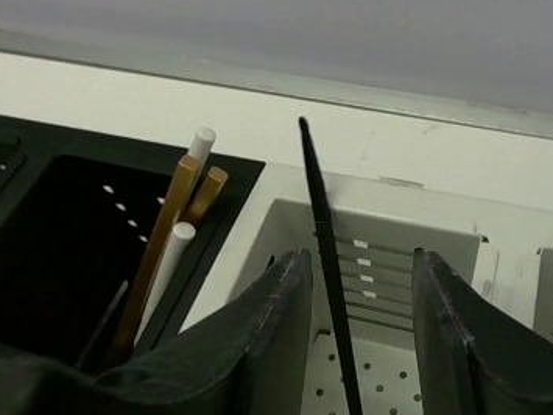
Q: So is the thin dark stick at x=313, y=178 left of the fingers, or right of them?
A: left
